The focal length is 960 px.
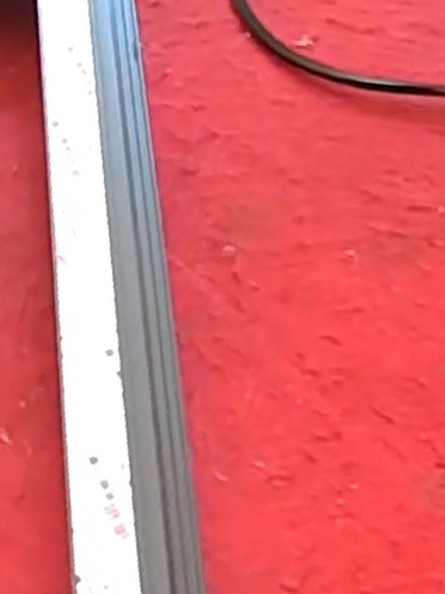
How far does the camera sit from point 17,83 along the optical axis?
672 mm

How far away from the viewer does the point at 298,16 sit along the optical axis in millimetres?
737

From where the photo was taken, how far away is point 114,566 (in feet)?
1.551

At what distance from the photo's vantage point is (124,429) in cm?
50.5

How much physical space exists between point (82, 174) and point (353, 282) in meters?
0.191

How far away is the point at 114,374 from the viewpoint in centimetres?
51.6

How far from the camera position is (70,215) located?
0.561 meters

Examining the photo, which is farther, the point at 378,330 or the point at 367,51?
the point at 367,51

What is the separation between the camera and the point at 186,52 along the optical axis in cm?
70.7

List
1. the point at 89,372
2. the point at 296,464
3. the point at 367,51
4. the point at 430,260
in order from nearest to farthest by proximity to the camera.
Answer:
the point at 89,372 → the point at 296,464 → the point at 430,260 → the point at 367,51

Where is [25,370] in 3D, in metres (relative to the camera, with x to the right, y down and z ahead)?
(-0.119, 0.044, 0.578)

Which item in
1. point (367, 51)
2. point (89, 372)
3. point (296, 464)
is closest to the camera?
point (89, 372)

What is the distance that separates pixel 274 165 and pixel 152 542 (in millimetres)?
290

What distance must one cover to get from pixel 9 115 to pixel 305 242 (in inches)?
8.82

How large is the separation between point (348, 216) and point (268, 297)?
3.39 inches

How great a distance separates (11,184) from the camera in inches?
25.24

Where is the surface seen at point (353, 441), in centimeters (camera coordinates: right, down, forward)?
(7.7, 8.6, 58.3)

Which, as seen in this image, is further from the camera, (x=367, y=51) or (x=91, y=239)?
(x=367, y=51)

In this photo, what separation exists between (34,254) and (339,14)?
0.313m

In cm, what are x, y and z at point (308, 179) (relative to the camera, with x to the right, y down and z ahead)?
(5.9, -8.2, 66.7)

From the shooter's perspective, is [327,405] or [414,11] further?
[414,11]

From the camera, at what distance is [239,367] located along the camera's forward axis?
596 millimetres

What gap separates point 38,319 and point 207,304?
10.7 cm
